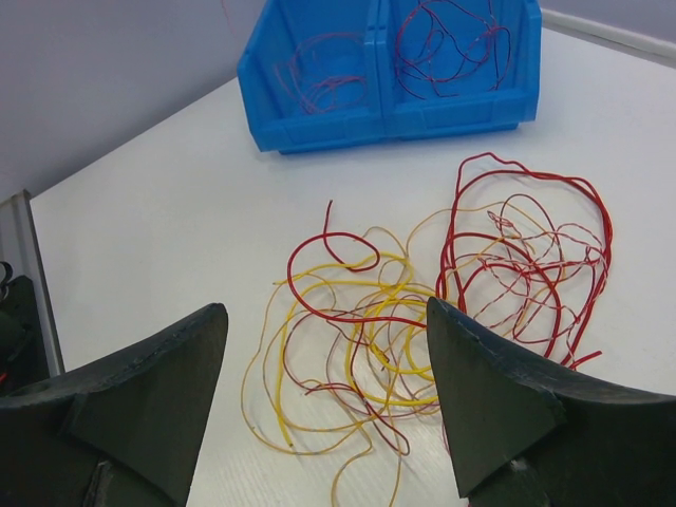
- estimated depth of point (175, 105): 26 in.
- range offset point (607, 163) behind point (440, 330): 11 in.
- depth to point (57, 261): 20 in.
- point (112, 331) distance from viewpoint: 16 in.
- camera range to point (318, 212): 18 in.
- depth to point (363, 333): 14 in.
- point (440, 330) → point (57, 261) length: 21 in.
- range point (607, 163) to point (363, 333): 11 in.
